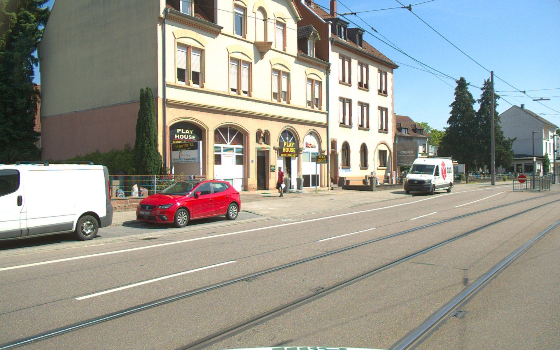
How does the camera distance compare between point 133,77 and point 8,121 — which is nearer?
point 133,77

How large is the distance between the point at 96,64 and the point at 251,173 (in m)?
10.9

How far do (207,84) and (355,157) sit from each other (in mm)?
17623

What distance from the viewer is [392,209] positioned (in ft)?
69.8

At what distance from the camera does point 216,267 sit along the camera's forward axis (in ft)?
27.0

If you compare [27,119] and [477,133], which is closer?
[27,119]

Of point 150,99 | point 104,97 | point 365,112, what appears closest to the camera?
point 150,99

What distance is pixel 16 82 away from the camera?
29.9 meters

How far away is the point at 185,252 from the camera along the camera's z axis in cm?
1033

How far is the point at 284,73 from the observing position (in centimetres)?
3233

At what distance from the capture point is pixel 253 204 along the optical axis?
23.8 meters

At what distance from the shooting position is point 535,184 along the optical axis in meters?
40.3

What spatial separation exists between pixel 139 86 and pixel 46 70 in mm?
10294

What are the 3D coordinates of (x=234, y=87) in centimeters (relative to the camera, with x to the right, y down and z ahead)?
(-305, -493, 2861)

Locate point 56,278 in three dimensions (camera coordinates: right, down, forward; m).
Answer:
(-3.75, 1.66, 7.74)

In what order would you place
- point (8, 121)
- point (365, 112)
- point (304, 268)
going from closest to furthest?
point (304, 268) < point (8, 121) < point (365, 112)

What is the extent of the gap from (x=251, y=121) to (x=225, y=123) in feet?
7.78

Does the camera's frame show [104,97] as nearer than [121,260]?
No

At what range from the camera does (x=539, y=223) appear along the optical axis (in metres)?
14.2

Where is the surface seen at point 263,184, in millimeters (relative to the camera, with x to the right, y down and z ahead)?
(-1383, 764, 30755)

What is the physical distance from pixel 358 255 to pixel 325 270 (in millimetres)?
1590

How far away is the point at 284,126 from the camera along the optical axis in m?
32.3

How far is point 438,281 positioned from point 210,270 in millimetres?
3631
